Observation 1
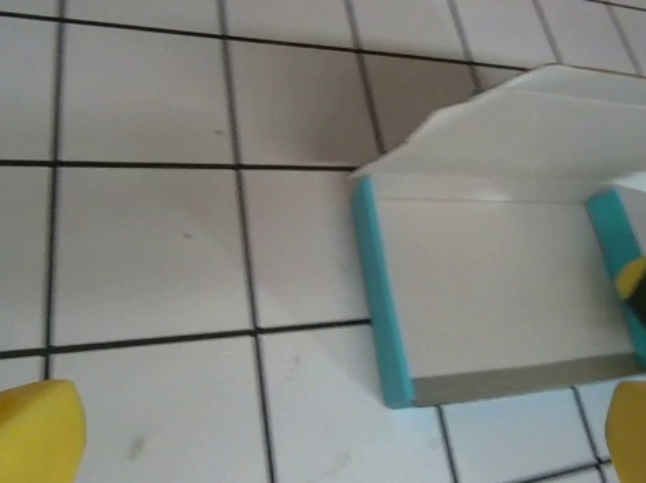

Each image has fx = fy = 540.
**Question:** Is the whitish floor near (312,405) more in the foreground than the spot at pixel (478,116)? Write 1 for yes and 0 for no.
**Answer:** 0

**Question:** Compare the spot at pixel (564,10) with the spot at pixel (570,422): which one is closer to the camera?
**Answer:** That's the spot at pixel (570,422).

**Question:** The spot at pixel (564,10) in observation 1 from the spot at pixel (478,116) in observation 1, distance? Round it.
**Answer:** Somewhere around 0.35 meters.

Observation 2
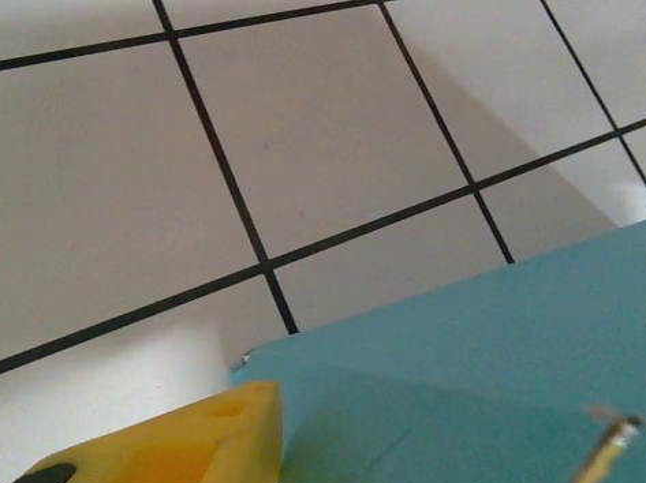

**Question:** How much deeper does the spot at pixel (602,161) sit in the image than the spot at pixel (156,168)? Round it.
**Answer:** Depth difference is 0.07 meters.

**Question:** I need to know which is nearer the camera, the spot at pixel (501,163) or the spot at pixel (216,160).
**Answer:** The spot at pixel (216,160), by the look of it.

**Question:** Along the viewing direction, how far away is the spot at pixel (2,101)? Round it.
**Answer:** Approximately 0.19 meters.

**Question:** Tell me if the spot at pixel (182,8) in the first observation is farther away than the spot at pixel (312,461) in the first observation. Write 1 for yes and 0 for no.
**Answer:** 1

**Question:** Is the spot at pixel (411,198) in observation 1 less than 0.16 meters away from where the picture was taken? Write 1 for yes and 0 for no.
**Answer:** 0

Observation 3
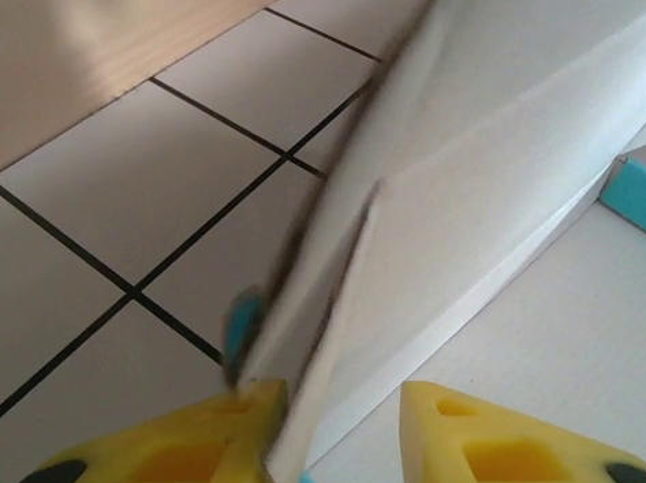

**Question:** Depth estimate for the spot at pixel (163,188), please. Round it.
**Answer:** The spot at pixel (163,188) sits about 0.25 meters away.

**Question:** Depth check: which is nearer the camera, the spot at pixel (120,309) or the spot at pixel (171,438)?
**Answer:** The spot at pixel (171,438), it seems.

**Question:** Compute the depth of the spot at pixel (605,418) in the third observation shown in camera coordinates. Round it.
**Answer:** About 0.20 meters.

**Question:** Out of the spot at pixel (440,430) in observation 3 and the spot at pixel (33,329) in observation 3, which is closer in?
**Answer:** Pretty sure it's the spot at pixel (440,430) in observation 3.

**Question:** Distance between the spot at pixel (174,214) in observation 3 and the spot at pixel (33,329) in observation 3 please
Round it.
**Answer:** That's roughly 0.07 meters.

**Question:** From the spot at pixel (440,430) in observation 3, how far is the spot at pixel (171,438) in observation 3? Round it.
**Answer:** Just about 0.04 meters.

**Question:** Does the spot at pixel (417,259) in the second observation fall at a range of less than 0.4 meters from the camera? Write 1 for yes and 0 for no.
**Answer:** 1

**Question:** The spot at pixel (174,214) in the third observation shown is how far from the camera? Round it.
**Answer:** 0.25 meters.

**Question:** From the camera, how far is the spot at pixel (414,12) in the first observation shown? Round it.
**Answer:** 0.43 meters.

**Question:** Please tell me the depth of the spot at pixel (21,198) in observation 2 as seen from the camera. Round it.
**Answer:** Looks like 0.18 meters.

